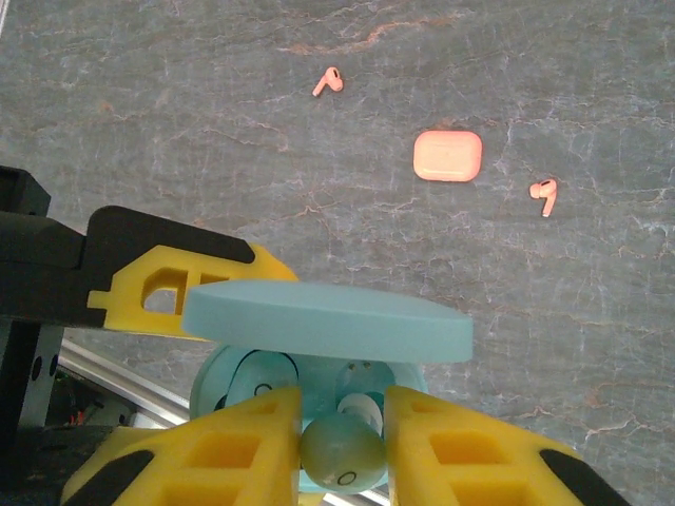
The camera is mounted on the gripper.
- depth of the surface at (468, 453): 2.8 in.
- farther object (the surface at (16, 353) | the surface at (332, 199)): The surface at (332, 199).
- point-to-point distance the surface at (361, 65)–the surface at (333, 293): 14.5 in.
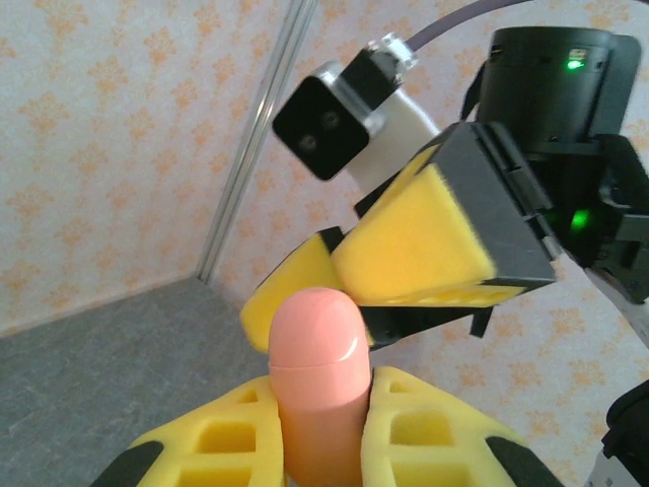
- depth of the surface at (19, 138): 19.3 in.
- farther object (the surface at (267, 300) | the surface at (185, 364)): The surface at (185, 364).
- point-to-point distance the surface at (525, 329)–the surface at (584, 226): 22.1 in.
